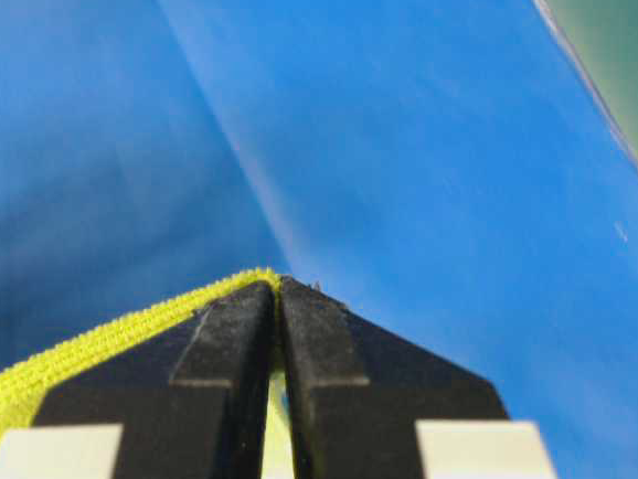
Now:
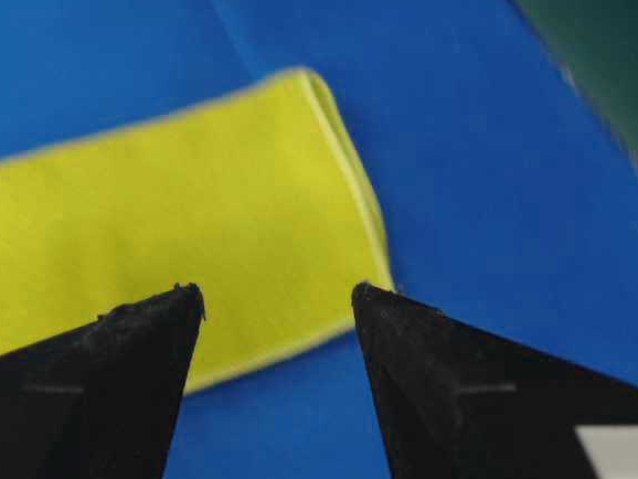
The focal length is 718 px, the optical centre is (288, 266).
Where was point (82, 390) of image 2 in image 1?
on the gripper
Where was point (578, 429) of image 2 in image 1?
on the gripper
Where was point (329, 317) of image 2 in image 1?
hidden
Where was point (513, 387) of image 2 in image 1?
on the gripper
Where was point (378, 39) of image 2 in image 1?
out of view
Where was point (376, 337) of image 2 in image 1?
on the gripper
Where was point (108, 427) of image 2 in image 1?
on the gripper
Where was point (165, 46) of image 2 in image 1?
out of view
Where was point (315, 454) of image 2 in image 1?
out of view
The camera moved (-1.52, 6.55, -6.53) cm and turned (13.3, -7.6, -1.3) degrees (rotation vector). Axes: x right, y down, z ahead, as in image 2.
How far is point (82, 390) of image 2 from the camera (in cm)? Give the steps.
Match in image 1: it moves with the camera, so can't triangulate
Estimated depth ≈ 8.7 cm
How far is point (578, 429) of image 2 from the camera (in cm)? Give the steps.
Match in image 1: it moves with the camera, so can't triangulate
Estimated depth ≈ 7.8 cm
